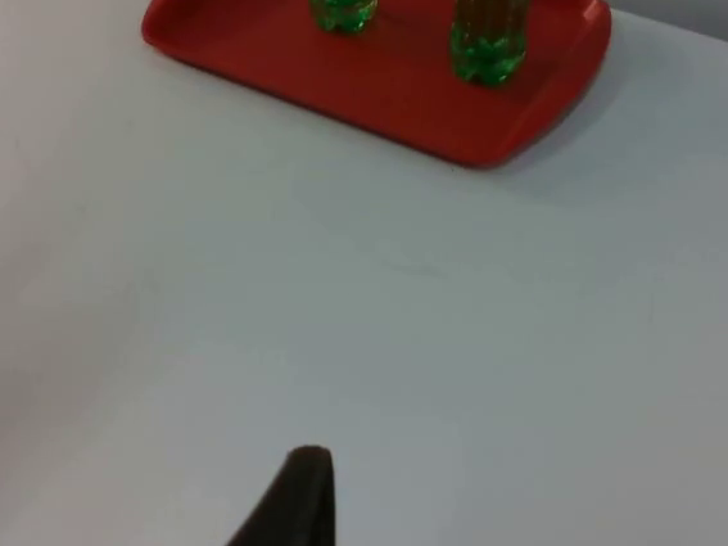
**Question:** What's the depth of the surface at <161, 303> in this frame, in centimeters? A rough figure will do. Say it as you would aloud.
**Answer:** fifty centimetres

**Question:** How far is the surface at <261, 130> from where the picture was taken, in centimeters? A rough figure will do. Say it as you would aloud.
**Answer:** sixty-two centimetres

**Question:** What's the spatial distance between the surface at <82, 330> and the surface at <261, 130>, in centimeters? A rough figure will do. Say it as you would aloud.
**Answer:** twenty-two centimetres

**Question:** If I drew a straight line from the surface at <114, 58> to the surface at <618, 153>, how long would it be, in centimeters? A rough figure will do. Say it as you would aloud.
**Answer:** forty-three centimetres

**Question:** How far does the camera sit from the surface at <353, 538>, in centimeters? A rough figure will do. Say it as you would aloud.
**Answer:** forty centimetres

